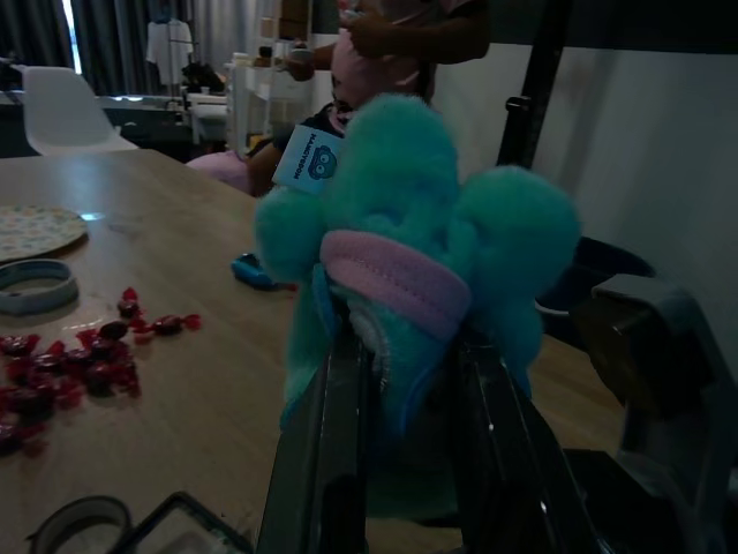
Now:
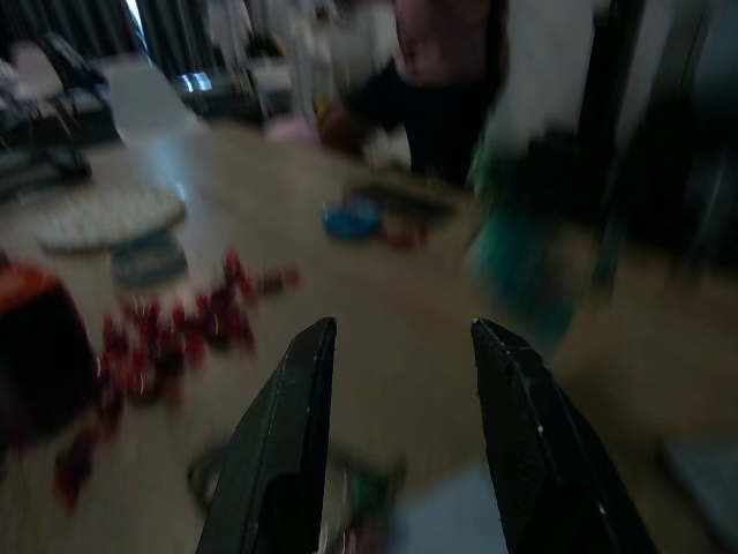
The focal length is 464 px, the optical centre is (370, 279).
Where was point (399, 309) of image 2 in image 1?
hidden
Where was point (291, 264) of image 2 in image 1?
[193, 307]
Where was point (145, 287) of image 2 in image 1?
[24, 316]
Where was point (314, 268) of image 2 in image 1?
[216, 313]
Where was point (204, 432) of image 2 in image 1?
[63, 489]
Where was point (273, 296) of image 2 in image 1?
[168, 340]
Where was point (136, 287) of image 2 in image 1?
[14, 315]
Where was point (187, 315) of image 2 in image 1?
[67, 353]
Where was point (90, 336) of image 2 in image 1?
out of view
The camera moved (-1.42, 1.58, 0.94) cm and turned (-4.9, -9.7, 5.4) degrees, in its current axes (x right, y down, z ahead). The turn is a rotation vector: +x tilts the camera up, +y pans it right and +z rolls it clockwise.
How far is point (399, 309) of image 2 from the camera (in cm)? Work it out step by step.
Same point in image 1: hidden, so can't triangulate
Depth ≈ 41.2 cm
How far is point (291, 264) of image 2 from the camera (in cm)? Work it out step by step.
Same point in image 1: (193, 307)
Lens distortion: small
With the camera's turn undone = (193, 307) rotated by (4.9, 9.7, -5.4) degrees = (280, 279)
Parallax in y = 279 − 264 = 15 px
Pixels from centre = 279 − 279 = 0 px
Depth = (focal length × move down − pixels from centre × move ahead) / parallax = (464 × 1.58 − 0 × 0.94) / 15 = (733.12 − 0) / 15 = 733.12 / 15 = 48.9 cm
